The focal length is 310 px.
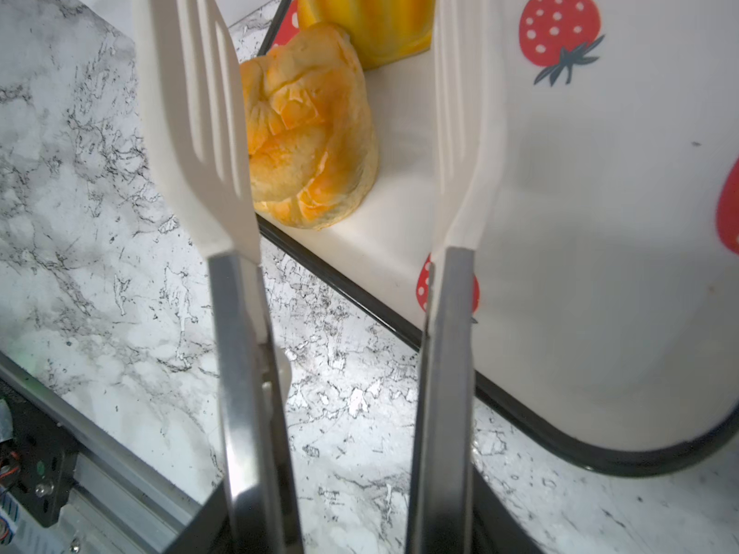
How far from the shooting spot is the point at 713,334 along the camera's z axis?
0.415 feet

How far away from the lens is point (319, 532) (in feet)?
0.60

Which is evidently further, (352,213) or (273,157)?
(352,213)

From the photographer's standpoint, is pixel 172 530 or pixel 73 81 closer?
pixel 172 530

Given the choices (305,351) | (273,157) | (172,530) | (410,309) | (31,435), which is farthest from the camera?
(31,435)

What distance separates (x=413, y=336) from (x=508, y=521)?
0.283 feet

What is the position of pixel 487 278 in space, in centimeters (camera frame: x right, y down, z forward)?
(5.7, 0.0, 15.3)

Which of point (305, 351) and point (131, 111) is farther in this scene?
point (131, 111)

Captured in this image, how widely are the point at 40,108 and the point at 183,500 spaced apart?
1.158 feet

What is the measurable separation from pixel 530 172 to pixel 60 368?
380 mm

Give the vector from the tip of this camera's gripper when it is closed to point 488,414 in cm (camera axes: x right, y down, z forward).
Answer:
(6.3, 1.5, 6.0)

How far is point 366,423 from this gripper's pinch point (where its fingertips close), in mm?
84

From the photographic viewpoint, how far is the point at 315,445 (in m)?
0.18

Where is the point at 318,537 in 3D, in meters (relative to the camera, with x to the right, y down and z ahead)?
(-0.030, 0.141, 0.183)

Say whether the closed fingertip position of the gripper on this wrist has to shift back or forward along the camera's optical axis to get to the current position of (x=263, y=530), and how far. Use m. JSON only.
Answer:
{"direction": "back", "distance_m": 0.041}

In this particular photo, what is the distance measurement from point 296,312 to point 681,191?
18.9cm

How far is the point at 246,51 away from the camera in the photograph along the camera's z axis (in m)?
0.20

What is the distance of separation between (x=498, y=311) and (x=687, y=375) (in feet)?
0.23

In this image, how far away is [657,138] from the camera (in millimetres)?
133

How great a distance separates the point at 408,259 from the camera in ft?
0.54

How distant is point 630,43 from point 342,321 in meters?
0.18

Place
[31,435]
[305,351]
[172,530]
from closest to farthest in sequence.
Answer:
[305,351]
[172,530]
[31,435]

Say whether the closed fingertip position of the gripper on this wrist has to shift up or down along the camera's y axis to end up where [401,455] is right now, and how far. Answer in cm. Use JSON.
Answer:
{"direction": "down", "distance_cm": 4.1}

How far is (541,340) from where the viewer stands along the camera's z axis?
146 mm

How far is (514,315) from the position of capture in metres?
0.15

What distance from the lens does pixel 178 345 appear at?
0.715 ft

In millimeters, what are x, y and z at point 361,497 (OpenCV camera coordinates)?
(-5, 114, 175)
